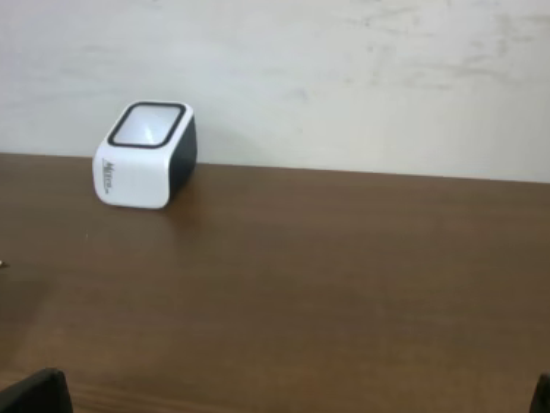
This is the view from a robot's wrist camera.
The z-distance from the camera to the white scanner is 51.4 cm.
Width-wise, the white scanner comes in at 12.0 cm.
